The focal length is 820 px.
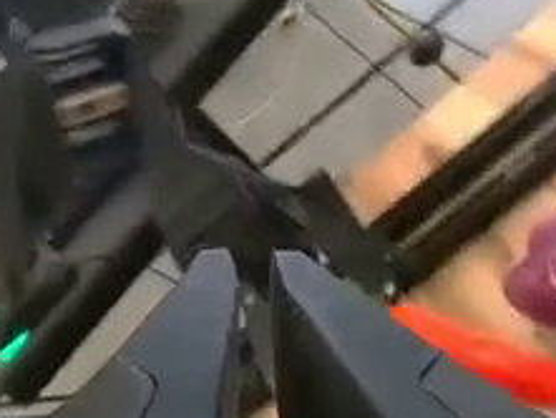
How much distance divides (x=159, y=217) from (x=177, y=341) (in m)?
0.50

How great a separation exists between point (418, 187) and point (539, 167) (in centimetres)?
9.9

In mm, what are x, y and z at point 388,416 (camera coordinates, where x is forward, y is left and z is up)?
(69, -9, -17)

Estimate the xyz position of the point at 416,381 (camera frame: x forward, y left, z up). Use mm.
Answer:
(72, -11, -14)

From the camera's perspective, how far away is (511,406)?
0.07 m

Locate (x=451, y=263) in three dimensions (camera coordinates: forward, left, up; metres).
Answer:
(0.624, -0.125, -0.038)

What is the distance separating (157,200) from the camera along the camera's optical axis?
576mm

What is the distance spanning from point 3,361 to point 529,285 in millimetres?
601

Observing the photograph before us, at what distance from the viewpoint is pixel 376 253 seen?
0.64 m

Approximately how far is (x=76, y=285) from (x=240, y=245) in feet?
1.20

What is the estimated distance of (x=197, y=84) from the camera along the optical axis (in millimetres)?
925

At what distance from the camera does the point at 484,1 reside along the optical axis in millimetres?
2761

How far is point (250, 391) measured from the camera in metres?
0.65

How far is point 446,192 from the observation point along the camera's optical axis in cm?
65.8

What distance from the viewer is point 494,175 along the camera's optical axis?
2.082 ft

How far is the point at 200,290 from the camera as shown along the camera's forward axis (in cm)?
9.2
